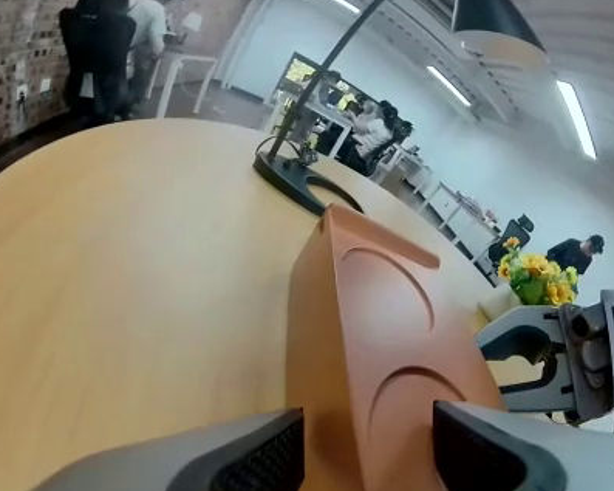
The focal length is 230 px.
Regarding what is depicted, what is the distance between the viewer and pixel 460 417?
0.216 feet

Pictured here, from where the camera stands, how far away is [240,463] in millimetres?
56

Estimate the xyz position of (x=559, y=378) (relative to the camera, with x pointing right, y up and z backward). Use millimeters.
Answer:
(168, -88, -82)

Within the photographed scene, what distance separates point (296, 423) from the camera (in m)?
0.088

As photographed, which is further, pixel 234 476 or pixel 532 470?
pixel 234 476

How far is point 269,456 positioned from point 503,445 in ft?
0.275

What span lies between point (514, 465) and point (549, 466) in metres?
0.012

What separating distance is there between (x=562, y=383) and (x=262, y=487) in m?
0.192

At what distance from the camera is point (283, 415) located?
0.089 meters

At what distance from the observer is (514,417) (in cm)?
5.2

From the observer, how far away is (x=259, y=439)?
0.069 meters

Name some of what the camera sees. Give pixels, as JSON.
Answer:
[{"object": "box", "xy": [376, 357]}]

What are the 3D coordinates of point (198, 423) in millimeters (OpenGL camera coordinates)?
(-67, -95, -110)

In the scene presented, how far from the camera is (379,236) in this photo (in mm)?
199

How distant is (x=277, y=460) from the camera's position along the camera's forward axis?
7.2cm

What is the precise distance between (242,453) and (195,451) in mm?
15
